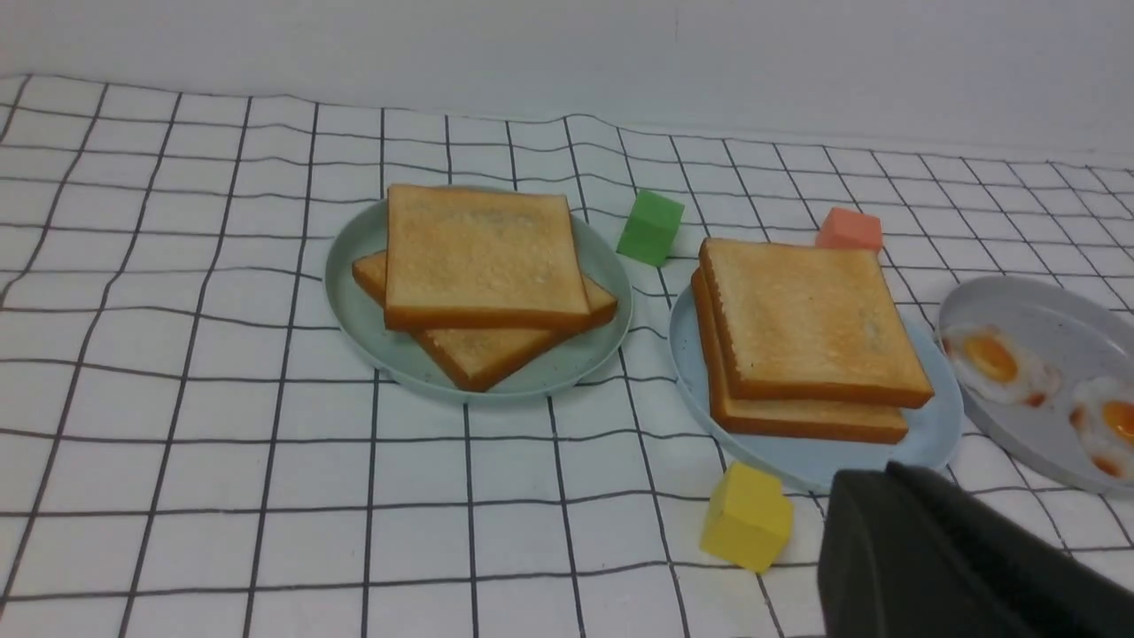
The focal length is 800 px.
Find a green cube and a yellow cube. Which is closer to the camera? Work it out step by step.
Green cube: at (656, 213), depth ≈ 53.8 cm
Yellow cube: at (746, 532), depth ≈ 39.1 cm
Comparison: 39.1 < 53.8
Closer: yellow cube
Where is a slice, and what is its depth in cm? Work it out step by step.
Position in the image: (485, 273)
Endpoints: (389, 258), (577, 259)
Size in the image = √((577 - 389)² + (259 - 258)²) = 188 px
True size ≈ 11.2 cm
Distance = focal length × true size / size in the image = 800 × 11.2 / 188 = 47.7 cm
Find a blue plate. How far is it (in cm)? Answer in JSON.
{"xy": [804, 462], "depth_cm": 46.0}
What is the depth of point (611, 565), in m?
0.393
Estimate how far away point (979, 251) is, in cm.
64.7
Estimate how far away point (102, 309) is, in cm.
42.8
